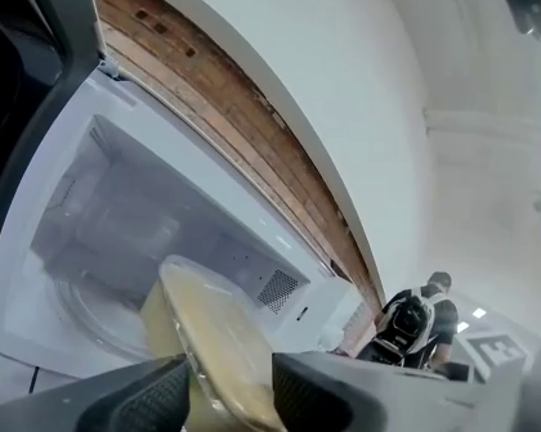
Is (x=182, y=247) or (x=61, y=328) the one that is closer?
(x=61, y=328)

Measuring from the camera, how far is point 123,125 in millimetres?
99

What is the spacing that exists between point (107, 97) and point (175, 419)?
180 mm

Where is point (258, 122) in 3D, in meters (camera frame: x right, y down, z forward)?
(-0.034, -0.330, 0.683)

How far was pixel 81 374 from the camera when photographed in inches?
3.28

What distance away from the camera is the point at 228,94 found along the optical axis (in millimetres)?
598

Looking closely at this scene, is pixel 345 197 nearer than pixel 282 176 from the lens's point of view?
No

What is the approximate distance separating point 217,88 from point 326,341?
0.71m

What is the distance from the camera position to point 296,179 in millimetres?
845

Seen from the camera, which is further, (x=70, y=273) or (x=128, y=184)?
(x=128, y=184)

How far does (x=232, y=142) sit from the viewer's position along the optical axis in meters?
0.64

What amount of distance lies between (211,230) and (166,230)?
0.334 feet

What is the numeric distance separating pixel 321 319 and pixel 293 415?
8.36 inches

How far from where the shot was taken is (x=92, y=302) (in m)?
0.15

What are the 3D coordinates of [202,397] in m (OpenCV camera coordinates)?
(-0.030, 0.092, 0.067)

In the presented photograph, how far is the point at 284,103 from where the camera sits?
2.057 feet

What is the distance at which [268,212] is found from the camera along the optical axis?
183 millimetres
